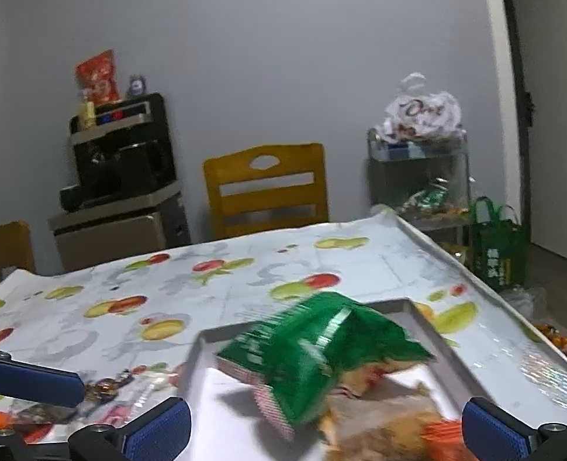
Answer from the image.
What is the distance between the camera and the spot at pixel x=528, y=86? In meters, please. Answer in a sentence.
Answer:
Its depth is about 2.43m.
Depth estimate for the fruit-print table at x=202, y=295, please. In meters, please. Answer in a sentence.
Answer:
It's about 0.58m away.
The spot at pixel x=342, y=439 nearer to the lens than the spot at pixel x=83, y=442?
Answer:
No.
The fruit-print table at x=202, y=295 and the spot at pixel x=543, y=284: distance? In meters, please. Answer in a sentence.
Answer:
It's about 2.13m.
